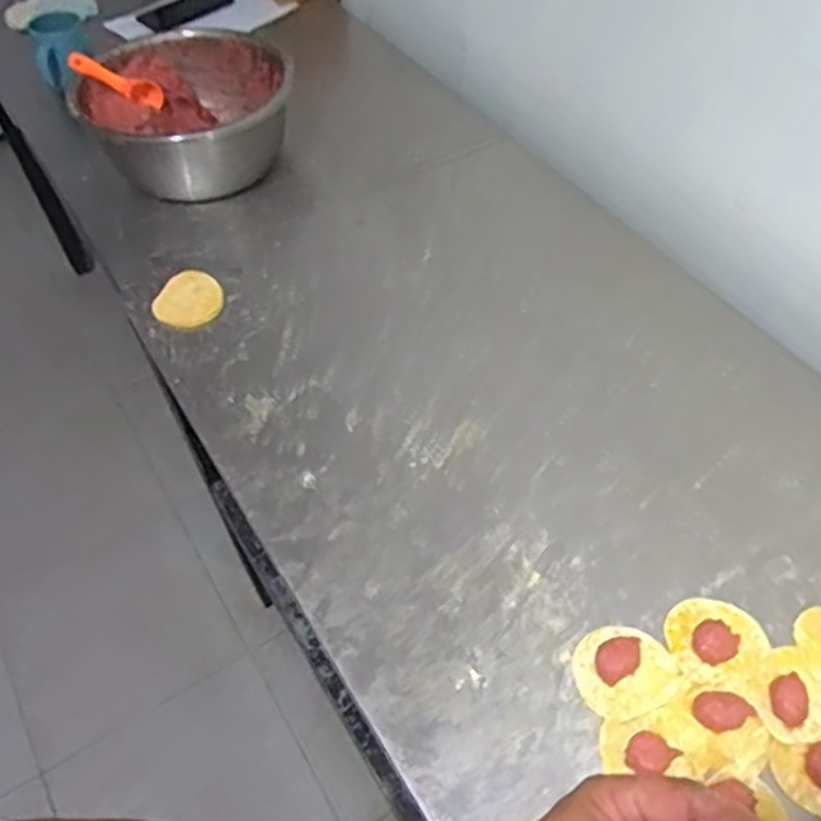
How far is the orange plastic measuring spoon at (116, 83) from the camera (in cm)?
101.8
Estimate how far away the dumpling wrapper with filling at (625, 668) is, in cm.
65.3
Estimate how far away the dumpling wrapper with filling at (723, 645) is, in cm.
66.9
